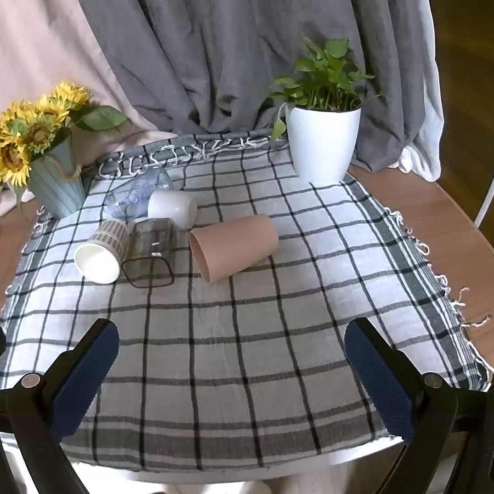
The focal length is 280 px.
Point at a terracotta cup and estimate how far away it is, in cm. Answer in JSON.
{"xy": [223, 248], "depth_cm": 34.6}
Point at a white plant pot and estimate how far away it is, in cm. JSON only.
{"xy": [322, 139], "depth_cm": 43.9}
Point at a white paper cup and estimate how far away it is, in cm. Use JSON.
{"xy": [98, 258], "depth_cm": 37.9}
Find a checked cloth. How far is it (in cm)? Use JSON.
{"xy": [230, 373], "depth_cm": 29.0}
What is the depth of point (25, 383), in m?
0.060
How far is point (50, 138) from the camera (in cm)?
38.3
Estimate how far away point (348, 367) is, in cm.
27.4
